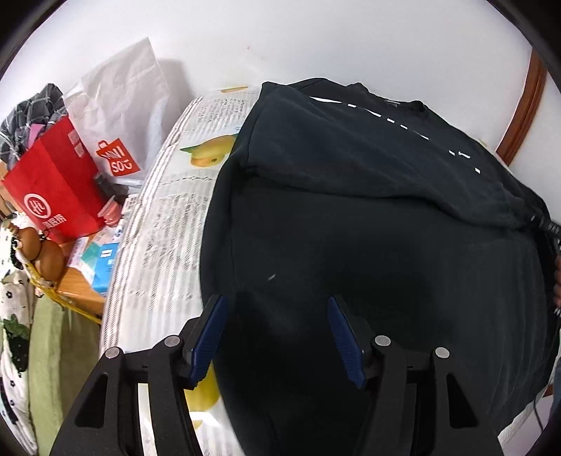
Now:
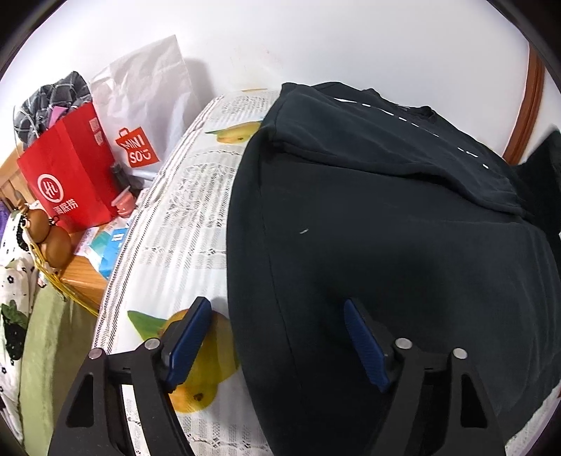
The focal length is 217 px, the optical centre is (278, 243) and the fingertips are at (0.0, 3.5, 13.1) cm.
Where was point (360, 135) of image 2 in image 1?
[340, 153]
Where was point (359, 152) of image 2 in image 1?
[339, 174]
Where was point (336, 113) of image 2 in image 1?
[316, 124]
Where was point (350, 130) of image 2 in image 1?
[330, 146]
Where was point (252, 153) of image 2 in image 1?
[224, 184]
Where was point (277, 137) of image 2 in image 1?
[249, 163]
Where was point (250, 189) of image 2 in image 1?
[221, 232]
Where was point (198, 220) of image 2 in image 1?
[174, 261]
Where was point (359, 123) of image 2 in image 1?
[341, 136]
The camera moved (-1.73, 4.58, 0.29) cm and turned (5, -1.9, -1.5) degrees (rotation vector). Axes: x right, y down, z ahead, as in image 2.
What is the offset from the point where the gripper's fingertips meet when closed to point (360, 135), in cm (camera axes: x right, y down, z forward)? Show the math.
Same point in image 1: (340, 153)
Lens distortion: too large to triangulate
Depth ~ 20.8 cm
Right of the camera ~ 9.2 cm
Down from the camera ~ -12.0 cm
Offset = (right, down, depth) - fingertips = (9.2, -12.0, 20.8) - (0.0, 3.5, 13.1) = (9.2, -15.5, 7.7) cm
Between the fingers? no
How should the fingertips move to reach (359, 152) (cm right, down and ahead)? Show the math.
Same point in image 1: (339, 174)
Lens distortion: too large to triangulate
Depth ~ 20.0 cm
Right of the camera ~ 8.5 cm
Down from the camera ~ -9.5 cm
Offset = (right, down, depth) - fingertips = (8.5, -9.5, 20.0) - (0.0, 3.5, 13.1) = (8.5, -13.0, 6.9) cm
Between the fingers? no
